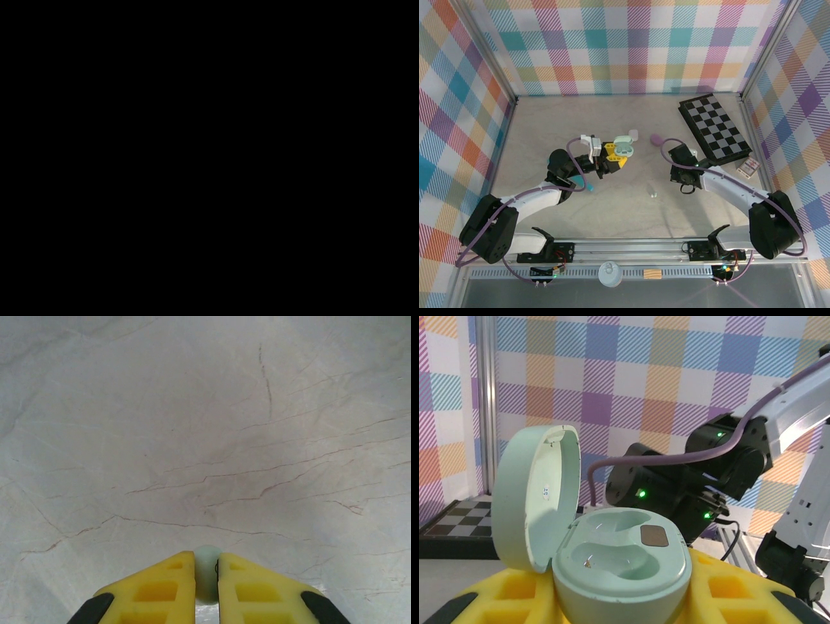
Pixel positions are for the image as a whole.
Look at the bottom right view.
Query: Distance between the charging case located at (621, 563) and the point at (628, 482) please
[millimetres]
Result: Roughly 166 millimeters in a straight line.
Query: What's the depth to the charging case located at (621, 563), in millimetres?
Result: Depth: 71 millimeters.
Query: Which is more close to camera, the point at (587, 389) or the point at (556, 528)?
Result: The closer one is the point at (556, 528).
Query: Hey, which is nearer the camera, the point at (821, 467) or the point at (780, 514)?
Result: The nearer one is the point at (821, 467).
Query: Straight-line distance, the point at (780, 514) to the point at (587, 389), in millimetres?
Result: Close to 645 millimeters.
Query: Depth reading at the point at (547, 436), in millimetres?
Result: I'd say 72 millimeters.
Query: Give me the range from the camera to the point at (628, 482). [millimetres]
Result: 236 millimeters from the camera.
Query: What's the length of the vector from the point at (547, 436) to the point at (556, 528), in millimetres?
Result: I'd say 37 millimeters.
